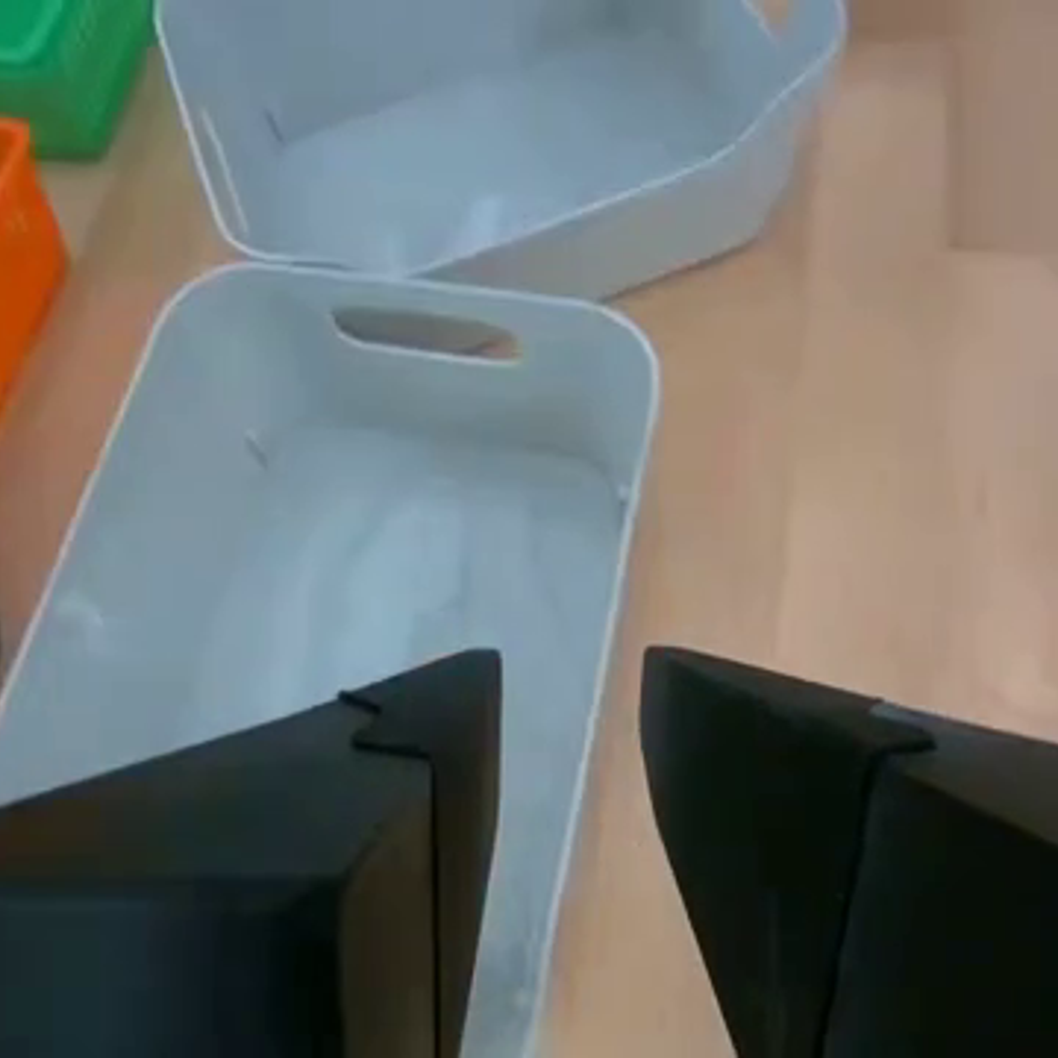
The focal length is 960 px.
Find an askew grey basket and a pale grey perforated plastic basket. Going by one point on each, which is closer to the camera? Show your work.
Askew grey basket: at (530, 145), depth: about 38.7 cm
Pale grey perforated plastic basket: at (354, 515), depth: about 32.6 cm
Depths: 32.6 < 38.7
Answer: pale grey perforated plastic basket
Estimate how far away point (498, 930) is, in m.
0.269
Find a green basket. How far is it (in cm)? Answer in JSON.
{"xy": [36, 60], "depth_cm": 36.3}
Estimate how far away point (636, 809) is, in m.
0.278
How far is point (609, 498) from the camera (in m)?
0.319
